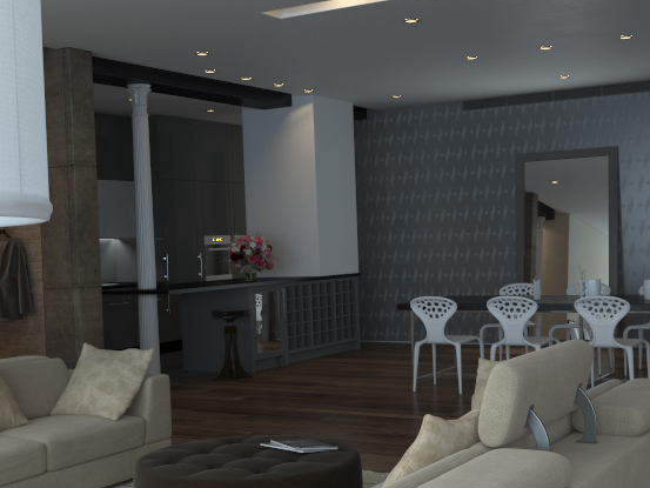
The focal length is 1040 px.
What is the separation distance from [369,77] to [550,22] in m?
2.73

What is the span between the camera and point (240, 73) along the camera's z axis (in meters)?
10.2

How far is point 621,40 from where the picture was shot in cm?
927

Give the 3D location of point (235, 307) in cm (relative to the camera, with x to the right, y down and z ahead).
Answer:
(-93, 66, 1082)

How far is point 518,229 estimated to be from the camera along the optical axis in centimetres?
1244

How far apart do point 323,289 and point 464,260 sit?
195cm

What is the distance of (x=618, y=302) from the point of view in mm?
8082

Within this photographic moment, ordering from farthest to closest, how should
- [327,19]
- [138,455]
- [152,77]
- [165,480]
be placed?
[152,77] > [327,19] > [138,455] > [165,480]

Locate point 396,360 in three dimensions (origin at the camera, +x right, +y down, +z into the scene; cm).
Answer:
(78, 128, 1142)

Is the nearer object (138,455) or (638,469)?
(638,469)

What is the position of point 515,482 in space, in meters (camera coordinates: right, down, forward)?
(0.49, 0.62, 2.69)

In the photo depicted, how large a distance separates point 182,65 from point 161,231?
3.80m

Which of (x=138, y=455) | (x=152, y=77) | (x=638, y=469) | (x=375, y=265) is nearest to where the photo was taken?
(x=638, y=469)

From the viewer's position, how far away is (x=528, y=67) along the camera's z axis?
10.6 meters

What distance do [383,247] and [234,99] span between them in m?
3.26

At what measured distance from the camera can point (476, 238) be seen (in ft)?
42.1

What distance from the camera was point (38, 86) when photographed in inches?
34.5

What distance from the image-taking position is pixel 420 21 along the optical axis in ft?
26.6

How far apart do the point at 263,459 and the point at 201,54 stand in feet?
17.0

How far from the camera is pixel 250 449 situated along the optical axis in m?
4.90

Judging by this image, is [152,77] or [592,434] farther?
[152,77]

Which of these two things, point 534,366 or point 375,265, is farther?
point 375,265

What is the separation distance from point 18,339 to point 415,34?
429 centimetres
